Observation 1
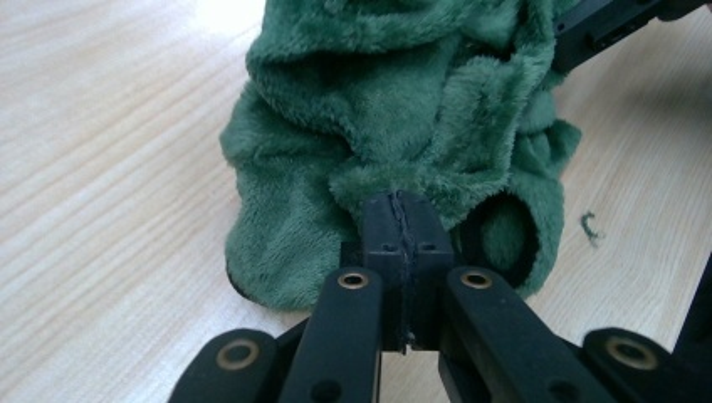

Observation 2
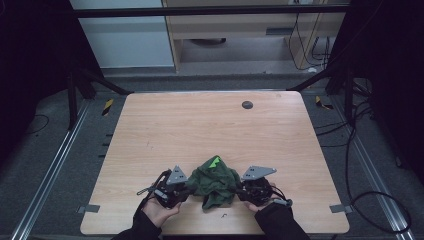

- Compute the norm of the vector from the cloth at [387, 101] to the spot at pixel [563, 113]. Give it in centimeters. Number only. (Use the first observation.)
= 13.6
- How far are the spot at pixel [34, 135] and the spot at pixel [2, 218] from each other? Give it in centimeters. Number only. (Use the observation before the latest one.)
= 4.4
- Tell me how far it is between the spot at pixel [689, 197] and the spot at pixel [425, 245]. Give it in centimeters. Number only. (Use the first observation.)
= 19.6
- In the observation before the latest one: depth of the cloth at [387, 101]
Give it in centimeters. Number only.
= 12.7
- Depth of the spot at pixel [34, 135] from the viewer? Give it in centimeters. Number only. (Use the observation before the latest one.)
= 17.5
